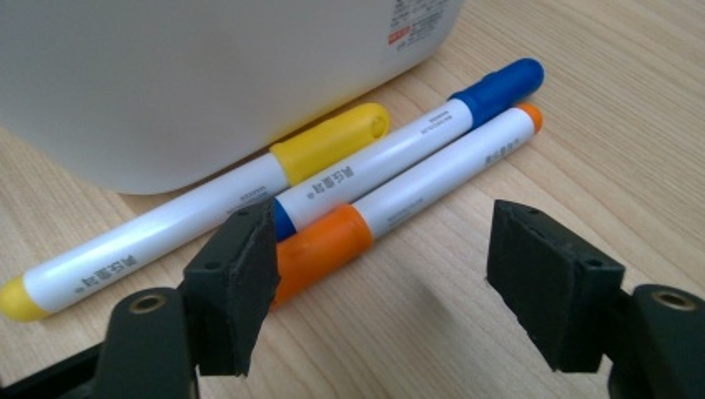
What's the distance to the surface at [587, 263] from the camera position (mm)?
64 millimetres
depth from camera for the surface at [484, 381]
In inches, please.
4.4 inches
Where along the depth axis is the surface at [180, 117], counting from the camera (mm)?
95 millimetres
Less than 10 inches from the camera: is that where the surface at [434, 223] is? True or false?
True
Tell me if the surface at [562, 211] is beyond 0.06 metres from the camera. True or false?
True
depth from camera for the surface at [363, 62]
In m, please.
0.123 metres
